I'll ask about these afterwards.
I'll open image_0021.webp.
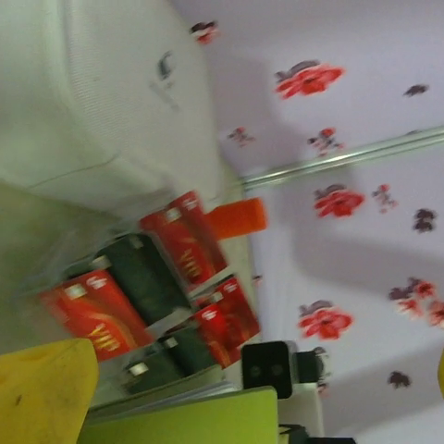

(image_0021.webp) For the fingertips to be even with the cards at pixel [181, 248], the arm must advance 0.20 m.
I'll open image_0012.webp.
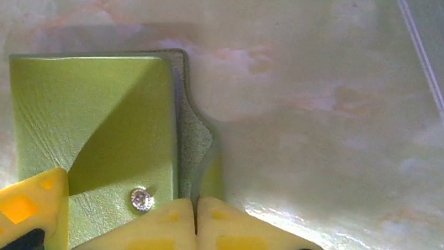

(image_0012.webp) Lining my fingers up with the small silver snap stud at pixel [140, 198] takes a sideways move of 0.02 m left.
